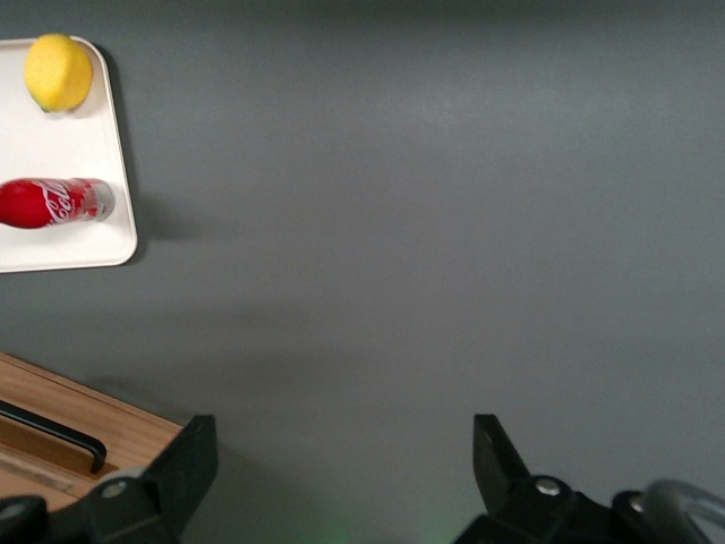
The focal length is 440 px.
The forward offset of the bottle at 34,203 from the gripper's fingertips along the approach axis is 27 centimetres.
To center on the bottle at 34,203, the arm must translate left.
